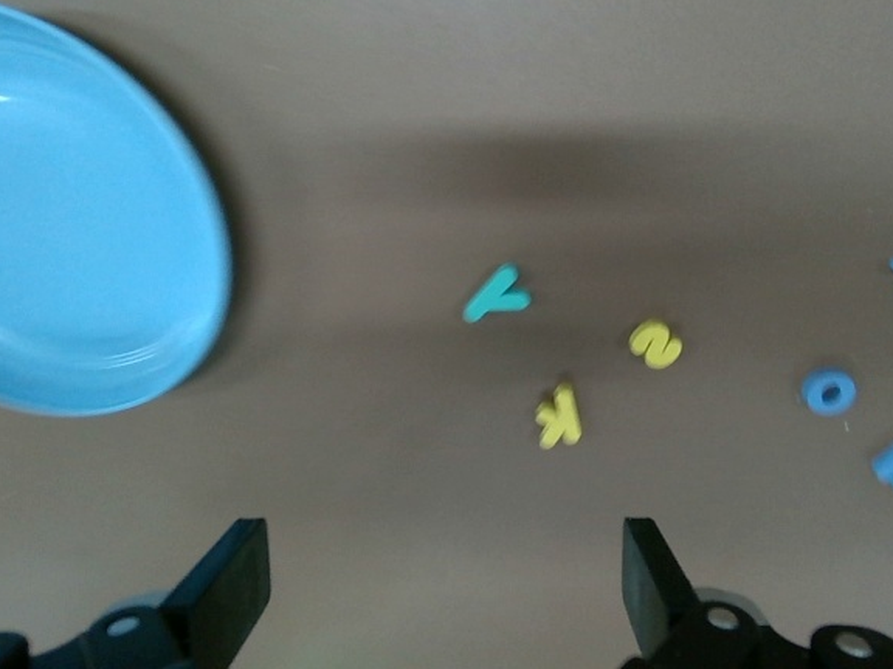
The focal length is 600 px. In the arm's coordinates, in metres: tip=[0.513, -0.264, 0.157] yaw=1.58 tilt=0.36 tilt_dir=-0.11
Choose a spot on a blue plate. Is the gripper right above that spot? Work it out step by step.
Blue plate: at (78, 236)
Spot straight below the gripper: (475, 298)
Error right in the picture ≈ -0.195 m
Error up in the picture ≈ 0.036 m
Picture right, in the arm's axes = (cos(yaw), sin(yaw)) = (cos(1.58), sin(1.58)) = (-0.009, 1.000)
Picture up, in the arm's axes = (-sin(yaw), cos(yaw)) = (-1.000, -0.009)
Move = error right × picture right + error up × picture up = -0.195 × (-0.009, 1.000) + 0.036 × (-1.000, -0.009) = (-0.034, -0.195) m
Target = tip + move = (0.513, -0.264) + (-0.034, -0.195) = (0.479, -0.459) m
Length of the move = √((-0.034)² + (-0.195)²) = 0.198 m
Lined up (within 0.02 m)? 0.198 ≥ 0.02, so no
